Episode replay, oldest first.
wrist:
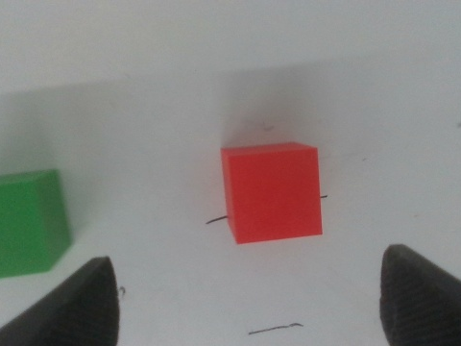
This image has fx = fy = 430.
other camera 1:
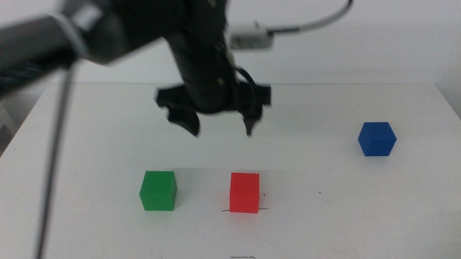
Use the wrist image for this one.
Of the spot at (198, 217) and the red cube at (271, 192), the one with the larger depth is the spot at (198, 217).
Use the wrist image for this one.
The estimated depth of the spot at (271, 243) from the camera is 11.1 inches.
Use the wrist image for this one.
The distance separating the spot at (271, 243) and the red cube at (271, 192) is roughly 3.3 inches.
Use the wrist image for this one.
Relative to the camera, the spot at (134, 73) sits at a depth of 10.3 inches.
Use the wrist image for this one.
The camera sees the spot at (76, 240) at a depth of 10.6 inches.
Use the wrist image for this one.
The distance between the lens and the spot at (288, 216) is 8.2 inches.
